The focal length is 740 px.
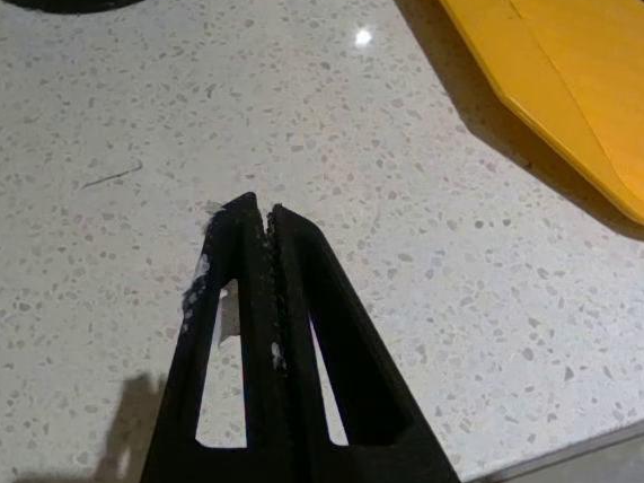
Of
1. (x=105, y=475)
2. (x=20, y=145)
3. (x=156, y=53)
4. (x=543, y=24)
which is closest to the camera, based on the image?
(x=105, y=475)

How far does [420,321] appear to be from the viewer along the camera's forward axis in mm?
282

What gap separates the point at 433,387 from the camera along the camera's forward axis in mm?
271

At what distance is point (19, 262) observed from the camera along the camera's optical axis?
10.58 inches

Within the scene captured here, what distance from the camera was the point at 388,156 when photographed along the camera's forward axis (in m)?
0.312

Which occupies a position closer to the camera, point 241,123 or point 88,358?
point 88,358

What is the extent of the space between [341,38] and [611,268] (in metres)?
0.147

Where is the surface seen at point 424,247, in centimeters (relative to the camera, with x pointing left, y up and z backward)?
(-3.8, -0.2, -29.6)

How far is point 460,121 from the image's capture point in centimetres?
32.5

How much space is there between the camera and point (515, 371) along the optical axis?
27.8 cm

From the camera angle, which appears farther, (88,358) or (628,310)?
(628,310)

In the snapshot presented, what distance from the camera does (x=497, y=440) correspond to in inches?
10.47

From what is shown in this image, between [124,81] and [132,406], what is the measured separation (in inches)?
5.61

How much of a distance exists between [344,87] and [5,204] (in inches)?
5.96

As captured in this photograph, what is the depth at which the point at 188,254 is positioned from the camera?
280 millimetres

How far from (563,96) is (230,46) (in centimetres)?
13.8

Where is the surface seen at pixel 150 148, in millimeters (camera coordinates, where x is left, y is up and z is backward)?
(71, 39, -299)

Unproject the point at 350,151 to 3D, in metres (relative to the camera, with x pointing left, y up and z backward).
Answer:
(-0.010, 0.037, -0.311)

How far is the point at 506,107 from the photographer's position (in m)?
0.300

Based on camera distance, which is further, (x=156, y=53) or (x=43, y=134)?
(x=156, y=53)

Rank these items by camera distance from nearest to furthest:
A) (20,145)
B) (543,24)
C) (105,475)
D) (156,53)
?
1. (105,475)
2. (20,145)
3. (156,53)
4. (543,24)

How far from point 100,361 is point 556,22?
25.1 cm

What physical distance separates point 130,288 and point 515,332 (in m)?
0.143
